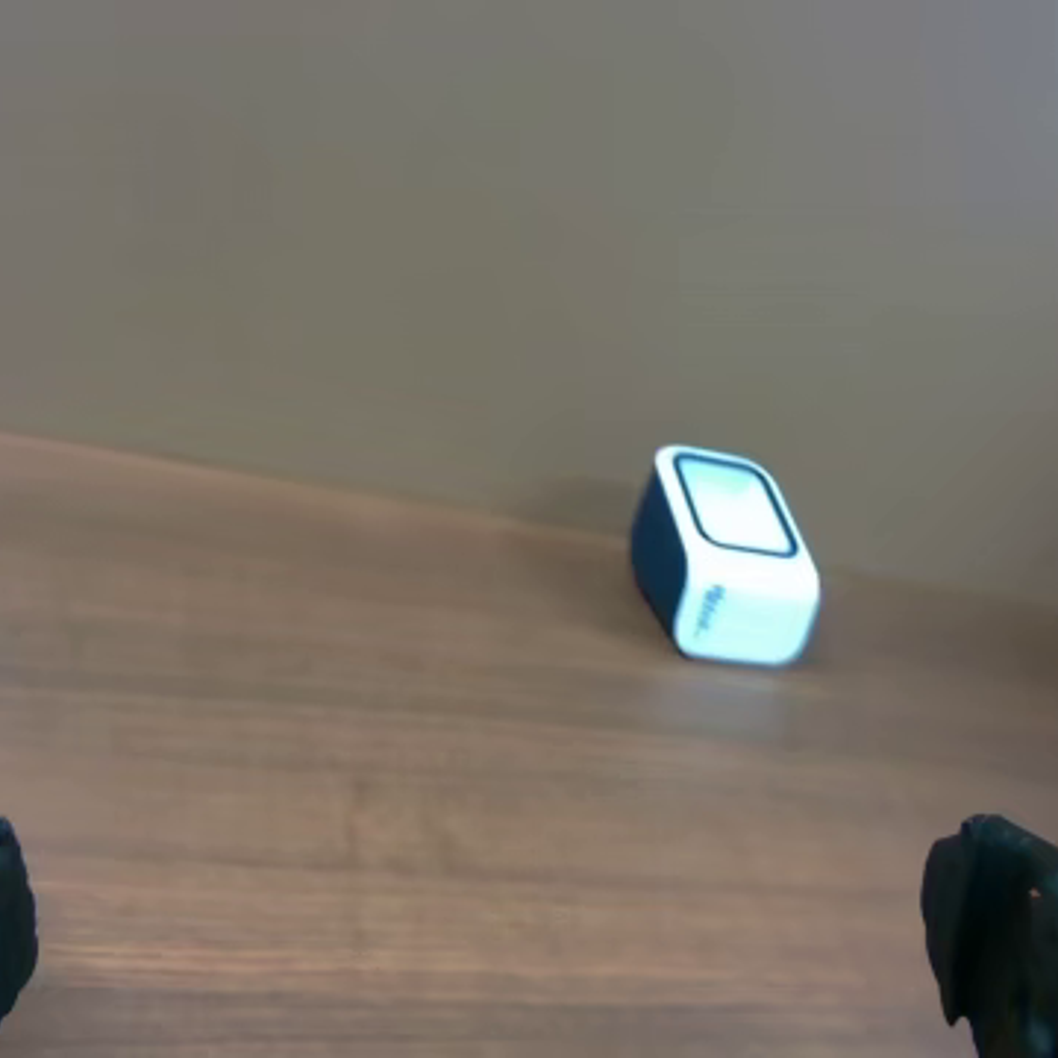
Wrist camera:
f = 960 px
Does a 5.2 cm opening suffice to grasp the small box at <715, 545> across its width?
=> no
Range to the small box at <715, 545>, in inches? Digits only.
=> 21.7
